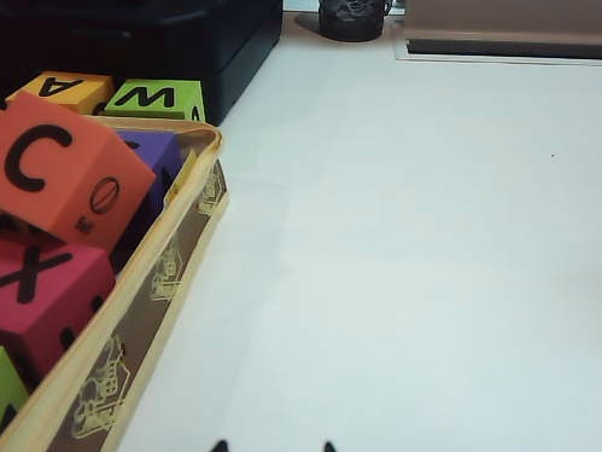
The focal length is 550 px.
1. How far does the camera sit from the surface at (153, 261)?
~24.9 cm
2. How far does the camera sit from the surface at (46, 203)?
~23.4 cm
3. How far does the camera sit from the surface at (309, 341)?
~26.7 cm
4. How far does the camera sit from the surface at (350, 132)?
~44.3 cm
5. How far does the camera sit from the surface at (578, 138)?
~43.1 cm
6. How far does the camera sit from the surface at (134, 375)?
~24.4 cm
